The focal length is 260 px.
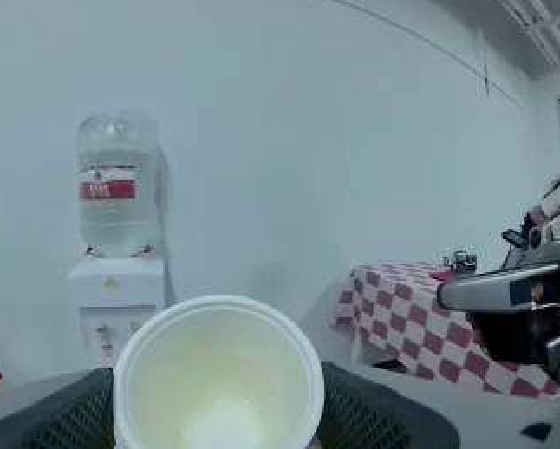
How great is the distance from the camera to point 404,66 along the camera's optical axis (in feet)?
4.543

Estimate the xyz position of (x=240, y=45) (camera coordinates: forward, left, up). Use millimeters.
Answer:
(988, 133, 753)

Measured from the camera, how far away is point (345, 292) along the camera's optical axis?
1.277 meters

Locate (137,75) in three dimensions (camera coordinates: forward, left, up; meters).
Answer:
(0.826, 0.506, 0.584)

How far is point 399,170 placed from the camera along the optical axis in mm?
1399

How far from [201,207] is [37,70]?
861 mm

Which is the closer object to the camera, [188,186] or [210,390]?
[210,390]

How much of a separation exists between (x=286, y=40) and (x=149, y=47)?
1.947ft

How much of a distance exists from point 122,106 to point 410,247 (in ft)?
5.184

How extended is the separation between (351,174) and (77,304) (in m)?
1.226

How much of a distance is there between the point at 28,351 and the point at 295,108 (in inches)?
61.42

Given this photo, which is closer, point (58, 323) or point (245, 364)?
point (245, 364)

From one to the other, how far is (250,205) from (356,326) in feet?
2.519

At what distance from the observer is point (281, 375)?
0.087 meters

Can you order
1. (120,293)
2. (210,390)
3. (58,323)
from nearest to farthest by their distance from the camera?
(210,390) < (120,293) < (58,323)

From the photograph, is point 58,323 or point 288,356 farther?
point 58,323

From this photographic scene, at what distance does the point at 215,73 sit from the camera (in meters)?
0.956

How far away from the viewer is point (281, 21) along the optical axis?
105.9 centimetres

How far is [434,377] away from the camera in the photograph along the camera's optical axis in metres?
0.773

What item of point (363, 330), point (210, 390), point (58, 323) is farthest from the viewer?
point (363, 330)

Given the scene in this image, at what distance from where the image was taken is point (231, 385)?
0.089m

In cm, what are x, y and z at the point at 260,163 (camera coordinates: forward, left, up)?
(106.7, 7.3, 24.9)

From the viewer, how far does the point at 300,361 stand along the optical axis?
0.084 meters
